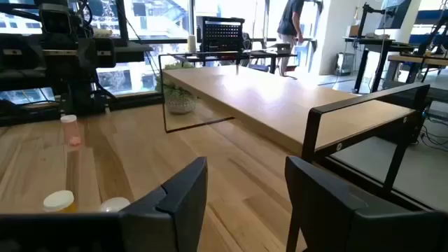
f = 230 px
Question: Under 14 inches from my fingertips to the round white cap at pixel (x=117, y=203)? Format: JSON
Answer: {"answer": true}

